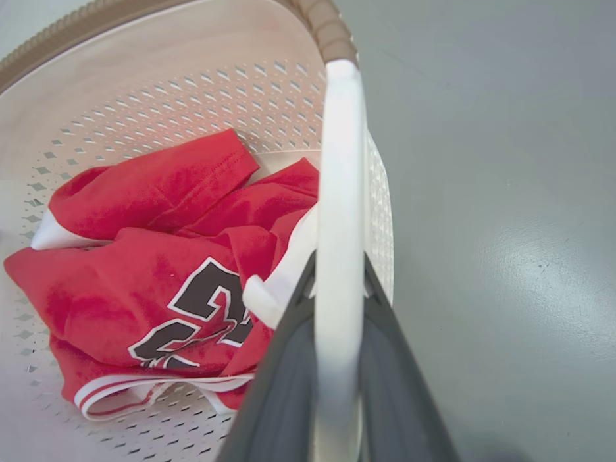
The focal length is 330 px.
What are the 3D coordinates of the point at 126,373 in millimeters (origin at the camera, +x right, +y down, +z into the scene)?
(-116, 91, 212)

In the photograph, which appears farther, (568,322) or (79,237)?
(79,237)

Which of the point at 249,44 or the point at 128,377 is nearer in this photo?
the point at 249,44

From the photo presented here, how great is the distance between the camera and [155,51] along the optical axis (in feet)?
0.55

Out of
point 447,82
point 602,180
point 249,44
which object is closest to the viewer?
point 249,44

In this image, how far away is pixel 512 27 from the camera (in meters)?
0.21

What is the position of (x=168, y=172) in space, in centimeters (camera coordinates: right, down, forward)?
(-9.7, -4.1, 23.3)

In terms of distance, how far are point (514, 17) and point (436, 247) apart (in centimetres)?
17.1

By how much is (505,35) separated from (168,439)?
340 millimetres

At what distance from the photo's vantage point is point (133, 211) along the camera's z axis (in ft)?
0.77

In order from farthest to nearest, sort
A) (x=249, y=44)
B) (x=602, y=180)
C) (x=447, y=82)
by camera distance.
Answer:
1. (x=447, y=82)
2. (x=602, y=180)
3. (x=249, y=44)

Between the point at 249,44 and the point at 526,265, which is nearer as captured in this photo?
the point at 249,44

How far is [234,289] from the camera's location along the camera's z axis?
217mm

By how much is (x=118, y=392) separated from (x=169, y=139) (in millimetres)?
177

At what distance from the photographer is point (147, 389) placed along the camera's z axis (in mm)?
225

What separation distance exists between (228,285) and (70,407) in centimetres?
13.1

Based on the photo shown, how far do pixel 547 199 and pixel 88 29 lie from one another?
26.7 centimetres

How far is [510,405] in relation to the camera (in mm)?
188

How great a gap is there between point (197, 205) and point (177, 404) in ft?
0.46

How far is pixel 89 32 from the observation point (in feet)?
0.51

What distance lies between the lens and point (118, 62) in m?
0.17

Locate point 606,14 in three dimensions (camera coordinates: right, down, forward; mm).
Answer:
(192, -140, 190)

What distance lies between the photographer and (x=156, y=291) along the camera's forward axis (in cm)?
20.3
